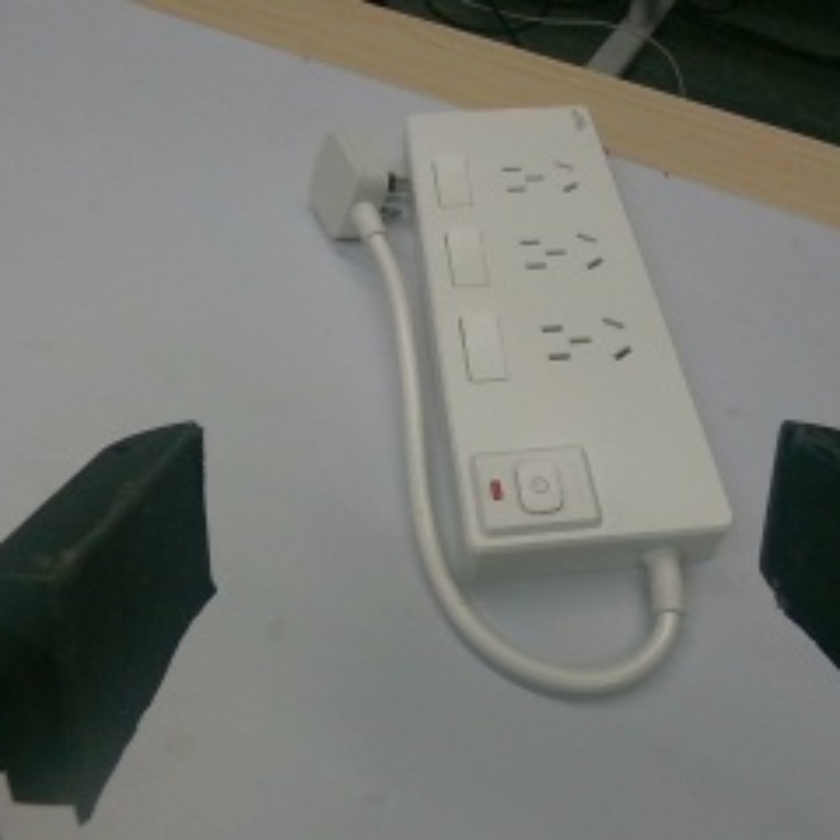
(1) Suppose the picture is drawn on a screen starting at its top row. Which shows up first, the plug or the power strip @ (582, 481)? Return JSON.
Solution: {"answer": "the plug"}
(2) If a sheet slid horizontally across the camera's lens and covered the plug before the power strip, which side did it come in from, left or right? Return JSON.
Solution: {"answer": "left"}
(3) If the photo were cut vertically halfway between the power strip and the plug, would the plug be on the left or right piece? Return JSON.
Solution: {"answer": "left"}
